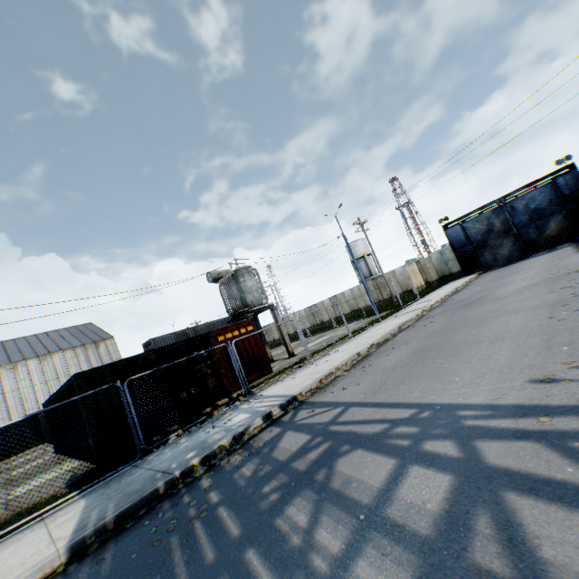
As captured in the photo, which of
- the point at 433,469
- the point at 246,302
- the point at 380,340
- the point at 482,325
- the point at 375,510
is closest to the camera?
the point at 375,510

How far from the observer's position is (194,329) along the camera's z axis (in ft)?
110

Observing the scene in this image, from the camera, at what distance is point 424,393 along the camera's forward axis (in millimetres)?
5391

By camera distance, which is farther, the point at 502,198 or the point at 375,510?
the point at 502,198

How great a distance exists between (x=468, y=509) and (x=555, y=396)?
7.36 feet

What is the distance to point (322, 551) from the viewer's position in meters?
2.73

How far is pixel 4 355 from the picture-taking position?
43156mm

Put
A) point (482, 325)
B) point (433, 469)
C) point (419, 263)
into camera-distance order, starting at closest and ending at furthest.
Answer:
1. point (433, 469)
2. point (482, 325)
3. point (419, 263)

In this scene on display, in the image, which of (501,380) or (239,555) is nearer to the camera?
(239,555)

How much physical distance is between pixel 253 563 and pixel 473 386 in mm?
4155

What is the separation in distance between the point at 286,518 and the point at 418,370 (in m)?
4.73

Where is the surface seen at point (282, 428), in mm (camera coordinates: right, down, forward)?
(-154, 3152, 6570)

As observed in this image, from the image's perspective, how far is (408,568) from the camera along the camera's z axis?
7.37 ft

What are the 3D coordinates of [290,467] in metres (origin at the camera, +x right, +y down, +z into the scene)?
(0.02, 2.83, 4.60)

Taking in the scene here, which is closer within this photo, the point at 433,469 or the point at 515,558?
the point at 515,558

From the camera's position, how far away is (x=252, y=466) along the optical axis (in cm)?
519

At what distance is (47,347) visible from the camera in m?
45.9

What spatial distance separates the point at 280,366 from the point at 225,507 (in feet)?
39.8

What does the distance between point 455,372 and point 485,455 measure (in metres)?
2.98

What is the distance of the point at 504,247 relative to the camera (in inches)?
1127

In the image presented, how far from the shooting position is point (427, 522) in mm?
2596

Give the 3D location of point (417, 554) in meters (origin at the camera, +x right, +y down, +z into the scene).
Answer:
(1.03, 2.14, 2.34)

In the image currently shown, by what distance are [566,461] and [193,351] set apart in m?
12.0
